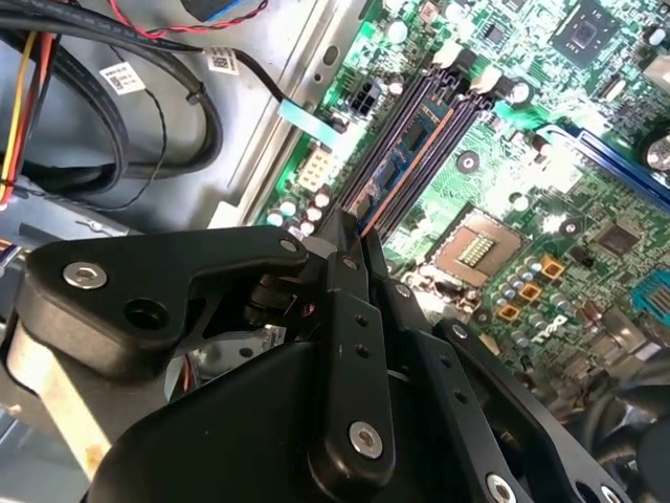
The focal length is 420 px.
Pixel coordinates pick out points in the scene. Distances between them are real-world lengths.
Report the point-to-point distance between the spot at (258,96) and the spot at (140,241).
148 millimeters
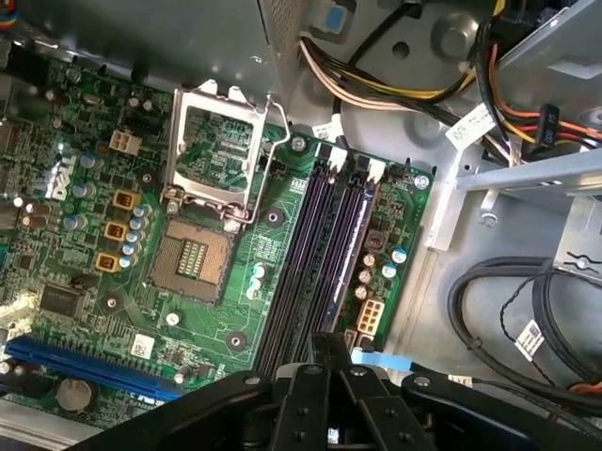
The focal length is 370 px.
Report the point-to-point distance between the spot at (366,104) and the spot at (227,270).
122 millimeters
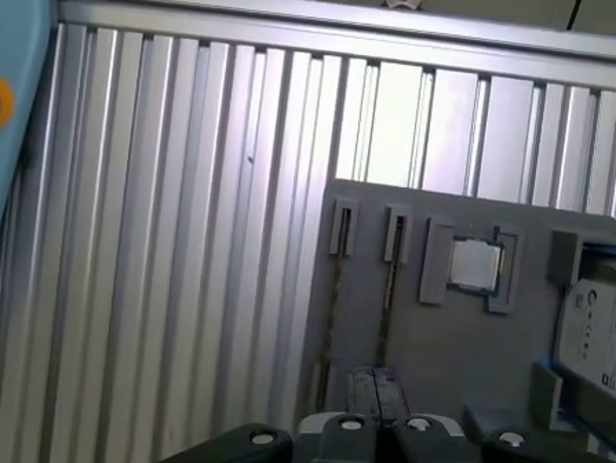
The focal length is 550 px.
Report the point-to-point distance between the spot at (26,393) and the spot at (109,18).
273 millimeters
